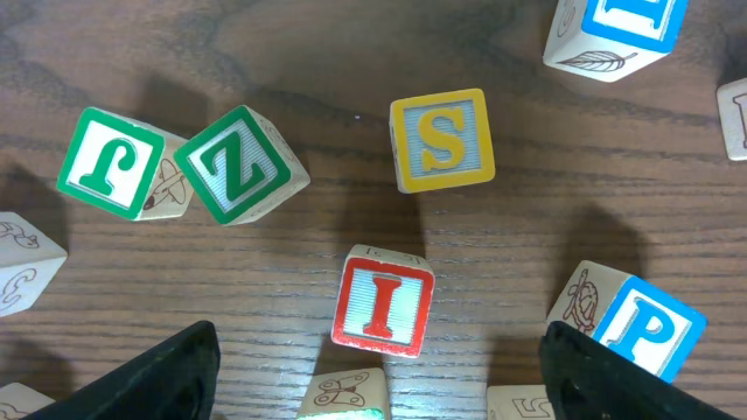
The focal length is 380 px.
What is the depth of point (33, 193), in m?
0.156
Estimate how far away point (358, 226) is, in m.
0.153
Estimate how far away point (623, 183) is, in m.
0.150
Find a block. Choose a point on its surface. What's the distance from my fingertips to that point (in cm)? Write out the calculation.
Where the fingertips would meet: at (372, 344), depth ≈ 9.5 cm
Block: at (439, 128), depth ≈ 12.1 cm
Ahead = object depth - fingertip depth = 12.1 - 9.5 = 2.6 cm
Right of the fingertips ≈ 2.1 cm
Down from the fingertips ≈ -6.0 cm
Straight-line distance = √(ahead² + right² + down²) = √(2.6² + 2.1² + (-6.0)²) = 6.9 cm
